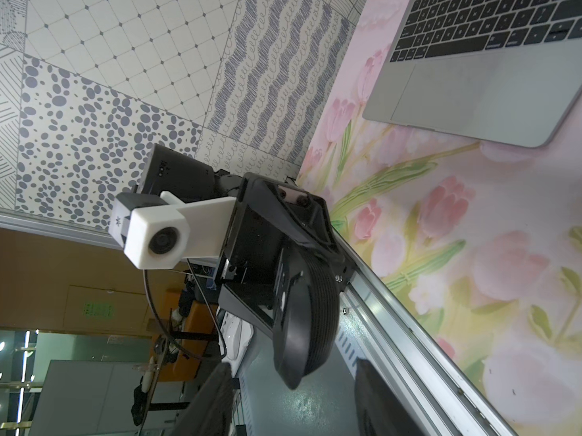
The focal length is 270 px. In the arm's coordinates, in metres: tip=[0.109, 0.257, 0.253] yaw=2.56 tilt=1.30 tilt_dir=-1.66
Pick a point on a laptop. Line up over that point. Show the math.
Laptop: pixel (491, 95)
Spot straight below the gripper: (573, 391)
Gap right in the image ≈ 0.048 m, ignoring height (the point only appears left of the landing spot because of the viewpoint)
Gap up in the image ≈ 0.265 m
Image right, in the arm's axes = (cos(yaw), sin(yaw)) = (cos(2.56), sin(2.56)) = (-0.836, 0.549)
Image up, in the arm's axes = (-sin(yaw), cos(yaw)) = (-0.549, -0.836)
Move = gap right · image right + gap up · image up = 0.048 · (-0.836, 0.549) + 0.265 · (-0.549, -0.836) = (-0.186, -0.195) m
New position = tip + move = (0.109, 0.257) + (-0.186, -0.195) = (-0.077, 0.062) m
Length of the move = √((-0.186)² + (-0.195)²) = 0.269 m
Lined up before the move (within 0.02 m)? 0.269 ≥ 0.02, so no
